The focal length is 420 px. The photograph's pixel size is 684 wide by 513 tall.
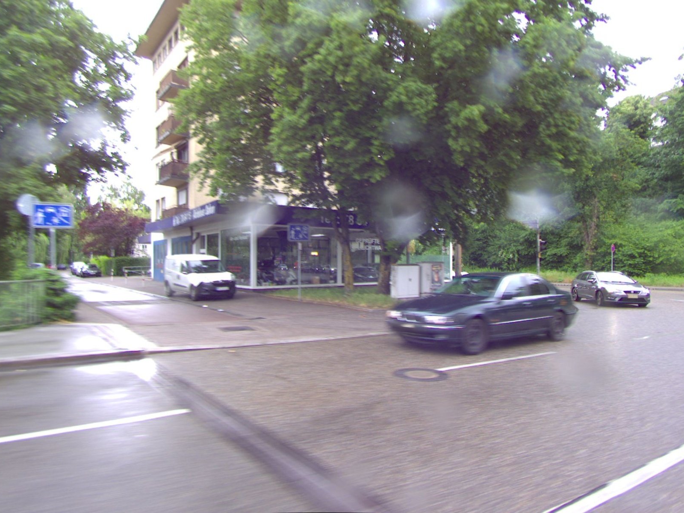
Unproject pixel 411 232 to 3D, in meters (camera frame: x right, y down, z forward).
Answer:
(2.42, -0.79, 14.85)

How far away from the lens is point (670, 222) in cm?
3875

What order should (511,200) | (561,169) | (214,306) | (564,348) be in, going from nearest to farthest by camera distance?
(564,348) < (561,169) < (214,306) < (511,200)

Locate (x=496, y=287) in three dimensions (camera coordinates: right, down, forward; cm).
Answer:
(362, 69, 1003)

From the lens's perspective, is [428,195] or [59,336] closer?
[59,336]

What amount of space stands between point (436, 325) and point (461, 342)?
99cm

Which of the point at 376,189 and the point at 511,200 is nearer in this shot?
the point at 376,189

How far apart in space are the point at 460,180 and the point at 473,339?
8845mm

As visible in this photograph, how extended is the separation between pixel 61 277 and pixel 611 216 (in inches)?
2085

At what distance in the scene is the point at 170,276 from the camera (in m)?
18.6

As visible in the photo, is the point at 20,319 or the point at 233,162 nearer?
the point at 20,319

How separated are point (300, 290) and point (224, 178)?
5343 millimetres

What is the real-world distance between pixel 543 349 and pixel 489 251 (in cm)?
4321

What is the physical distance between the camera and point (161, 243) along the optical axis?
102ft

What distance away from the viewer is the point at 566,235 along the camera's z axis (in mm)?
42108

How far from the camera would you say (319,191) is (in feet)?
54.4

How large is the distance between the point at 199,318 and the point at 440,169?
8893 millimetres

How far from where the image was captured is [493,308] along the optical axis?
7854 millimetres

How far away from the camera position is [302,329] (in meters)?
9.60

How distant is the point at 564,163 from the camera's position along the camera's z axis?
41.3ft

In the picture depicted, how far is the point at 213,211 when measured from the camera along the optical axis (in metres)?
19.4

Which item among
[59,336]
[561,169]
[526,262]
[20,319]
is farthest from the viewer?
[526,262]

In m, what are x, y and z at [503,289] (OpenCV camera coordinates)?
(3.26, 0.63, 8.65)
